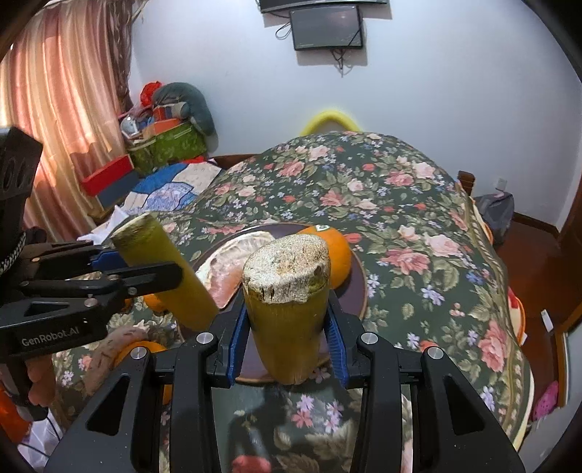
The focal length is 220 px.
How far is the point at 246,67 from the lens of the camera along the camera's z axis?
1144 mm

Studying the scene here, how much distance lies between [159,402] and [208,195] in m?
0.517

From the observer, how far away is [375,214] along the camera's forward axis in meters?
0.352

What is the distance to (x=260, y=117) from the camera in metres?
1.374

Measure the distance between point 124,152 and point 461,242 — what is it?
6.477 ft

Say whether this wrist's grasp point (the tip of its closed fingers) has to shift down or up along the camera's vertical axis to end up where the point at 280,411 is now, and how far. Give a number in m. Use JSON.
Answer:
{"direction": "down", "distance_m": 0.091}

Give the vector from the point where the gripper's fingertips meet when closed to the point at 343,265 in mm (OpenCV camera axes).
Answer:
(51, -15, 61)

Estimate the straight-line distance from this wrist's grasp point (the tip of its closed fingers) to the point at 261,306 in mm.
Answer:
46

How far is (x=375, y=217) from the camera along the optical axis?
34.6 cm

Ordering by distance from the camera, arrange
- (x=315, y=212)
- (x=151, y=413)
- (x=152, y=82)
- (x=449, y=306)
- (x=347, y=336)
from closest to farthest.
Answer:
(x=151, y=413) → (x=347, y=336) → (x=449, y=306) → (x=315, y=212) → (x=152, y=82)

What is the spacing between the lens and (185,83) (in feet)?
4.000

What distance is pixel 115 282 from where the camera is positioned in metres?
0.089

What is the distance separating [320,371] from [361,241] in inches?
6.78

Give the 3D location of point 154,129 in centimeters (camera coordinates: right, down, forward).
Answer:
(-87.8, -75.4, 120.1)

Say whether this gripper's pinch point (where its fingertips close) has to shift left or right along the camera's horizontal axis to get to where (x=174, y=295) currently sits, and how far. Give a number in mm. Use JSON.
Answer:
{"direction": "left", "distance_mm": 79}

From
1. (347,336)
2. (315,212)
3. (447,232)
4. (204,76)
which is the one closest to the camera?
(347,336)

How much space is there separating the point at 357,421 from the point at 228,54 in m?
1.756

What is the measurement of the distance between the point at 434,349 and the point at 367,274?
16.6cm

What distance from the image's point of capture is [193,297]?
155 mm

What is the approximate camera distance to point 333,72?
102.1 centimetres

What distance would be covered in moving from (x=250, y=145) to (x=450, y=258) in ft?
5.153

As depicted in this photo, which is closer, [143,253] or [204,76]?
[143,253]

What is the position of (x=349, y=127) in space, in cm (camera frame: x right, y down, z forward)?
(39.9, -69.4, 120.9)

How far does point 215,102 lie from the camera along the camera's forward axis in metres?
1.377

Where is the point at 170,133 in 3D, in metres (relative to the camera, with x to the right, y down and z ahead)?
(-0.787, -0.748, 1.288)

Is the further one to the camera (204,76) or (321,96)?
(204,76)

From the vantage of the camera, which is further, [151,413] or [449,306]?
[449,306]
